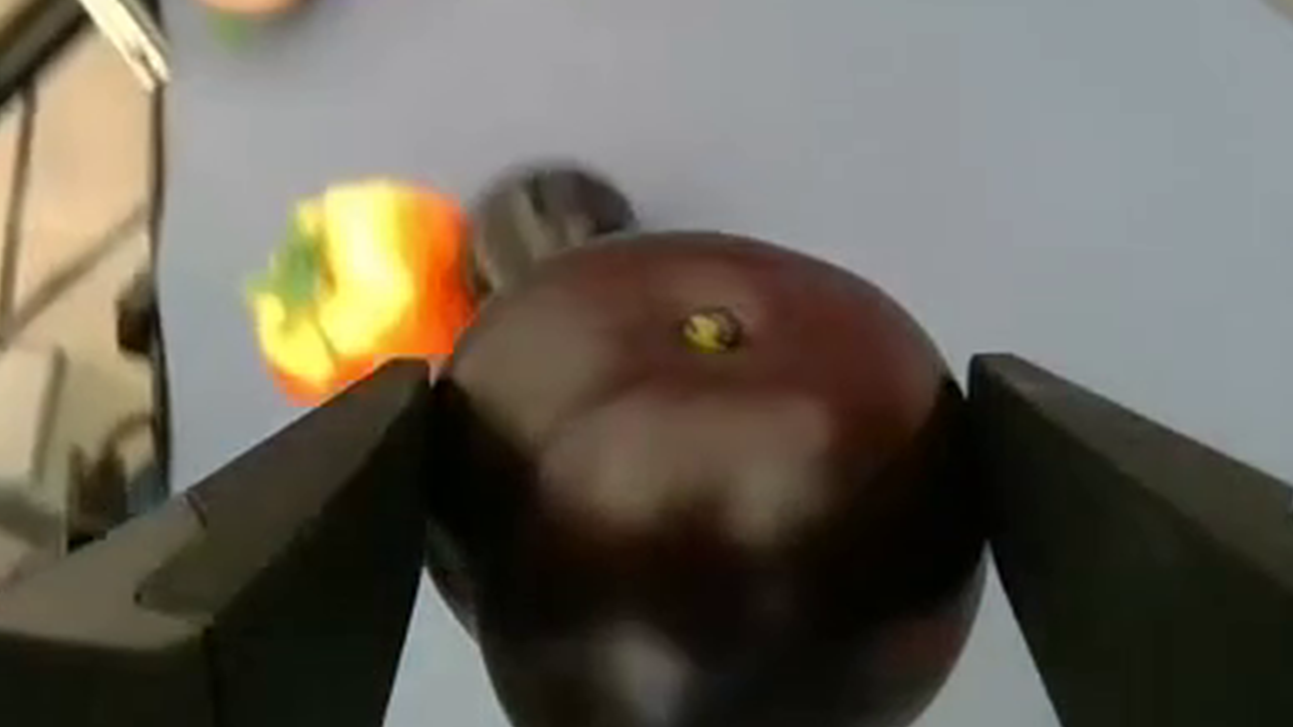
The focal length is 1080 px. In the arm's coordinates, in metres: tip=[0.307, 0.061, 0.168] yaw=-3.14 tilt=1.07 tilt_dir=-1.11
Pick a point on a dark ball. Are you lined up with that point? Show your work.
Dark ball: at (708, 481)
Going straight down, the gripper lands at: (695, 393)
Offset right in the picture ~ 0.008 m
Offset up in the picture ~ -0.014 m
Picture right, in the arm's axes = (cos(yaw), sin(yaw)) = (cos(-3.14), sin(-3.14)) = (-1.000, -0.002)
Picture up, in the arm's axes = (-sin(yaw), cos(yaw)) = (0.002, -1.000)
Move = offset right * picture right + offset up * picture up = 0.008 * (-1.000, -0.002) + (-0.014) * (0.002, -1.000) = (-0.008, 0.014) m
Target = tip + move = (0.307, 0.061) + (-0.008, 0.014) = (0.299, 0.075) m
Length of the move = sqrt((-0.008)**2 + 0.014**2) = 0.016 m
Lined up (within 0.02 m)? 0.016 < 0.02, so yes
